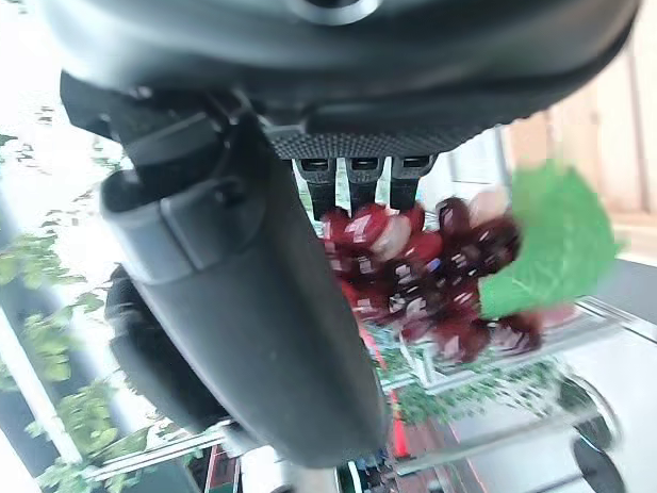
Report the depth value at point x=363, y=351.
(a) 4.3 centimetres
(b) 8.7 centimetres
(b) 8.7 centimetres

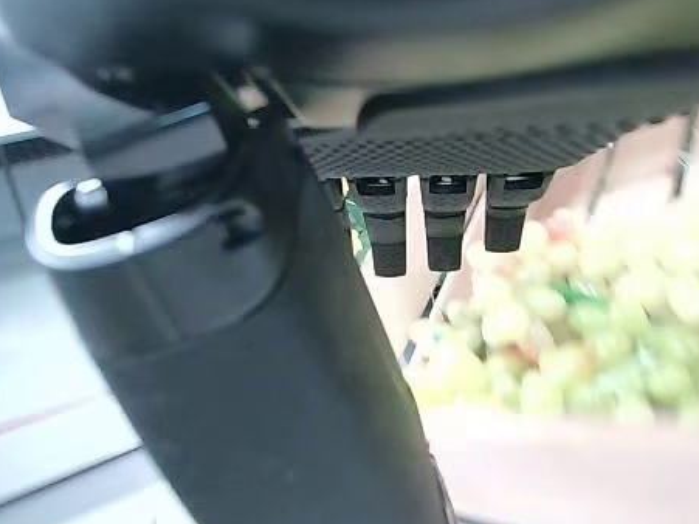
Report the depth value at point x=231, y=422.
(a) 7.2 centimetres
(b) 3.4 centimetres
(a) 7.2 centimetres

